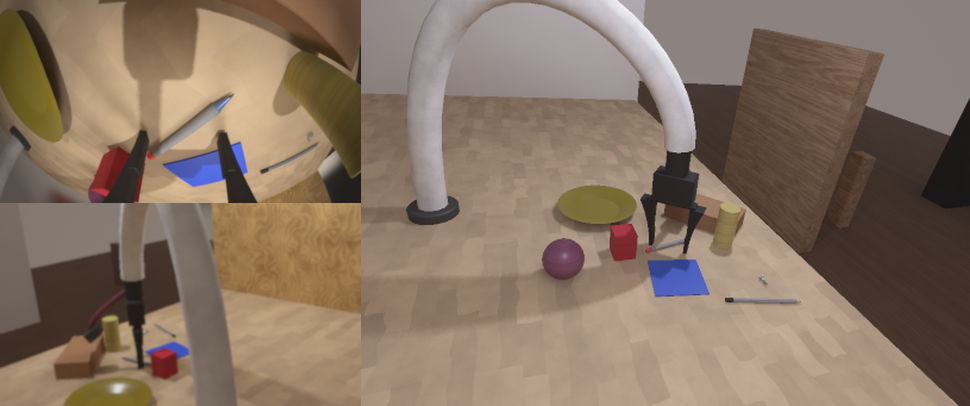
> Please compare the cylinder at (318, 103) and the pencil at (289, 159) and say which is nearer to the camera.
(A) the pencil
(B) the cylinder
B
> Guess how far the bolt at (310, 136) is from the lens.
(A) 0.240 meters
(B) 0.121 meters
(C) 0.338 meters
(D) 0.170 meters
B
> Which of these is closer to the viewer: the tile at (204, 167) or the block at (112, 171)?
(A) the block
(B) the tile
A
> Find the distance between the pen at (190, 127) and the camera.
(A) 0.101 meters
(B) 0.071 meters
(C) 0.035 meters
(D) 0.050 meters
A
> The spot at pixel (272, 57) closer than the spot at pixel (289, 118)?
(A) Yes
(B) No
A
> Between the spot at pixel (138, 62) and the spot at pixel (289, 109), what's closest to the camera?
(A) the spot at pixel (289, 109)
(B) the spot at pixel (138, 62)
B
